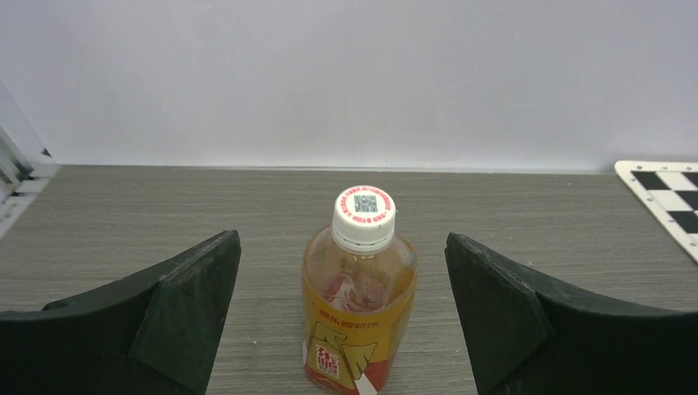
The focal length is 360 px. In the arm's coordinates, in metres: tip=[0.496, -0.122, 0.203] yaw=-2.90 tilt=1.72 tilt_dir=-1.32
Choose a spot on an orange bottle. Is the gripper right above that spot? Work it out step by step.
Orange bottle: at (360, 259)
Where the gripper would land: (338, 310)
Offset right in the image ≈ 0.010 m
Offset up in the image ≈ 0.011 m
Image right, in the arm's axes = (cos(yaw), sin(yaw)) = (cos(-2.90), sin(-2.90)) = (-0.971, -0.239)
Image up, in the arm's axes = (-sin(yaw), cos(yaw)) = (0.239, -0.971)
Move = offset right · image right + offset up · image up = 0.010 · (-0.971, -0.239) + 0.011 · (0.239, -0.971) = (-0.007, -0.013) m
New position = tip + move = (0.496, -0.122) + (-0.007, -0.013) = (0.489, -0.135) m
Distance to move = √((-0.007)² + (-0.013)²) = 0.015 m
Lined up (within 0.02 m)? 0.015 < 0.02, so yes
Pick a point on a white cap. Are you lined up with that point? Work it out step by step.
White cap: at (365, 206)
Where the gripper would land: (338, 310)
Offset right in the image ≈ 0.011 m
Offset up in the image ≈ 0.025 m
Image right, in the arm's axes = (cos(yaw), sin(yaw)) = (cos(-2.90), sin(-2.90)) = (-0.971, -0.239)
Image up, in the arm's axes = (-sin(yaw), cos(yaw)) = (0.239, -0.971)
Move = offset right · image right + offset up · image up = 0.011 · (-0.971, -0.239) + 0.025 · (0.239, -0.971) = (-0.005, -0.027) m
New position = tip + move = (0.496, -0.122) + (-0.005, -0.027) = (0.491, -0.149) m
Distance to move = √((-0.005)² + (-0.027)²) = 0.027 m
Lined up (within 0.02 m)? 0.027 ≥ 0.02, so no
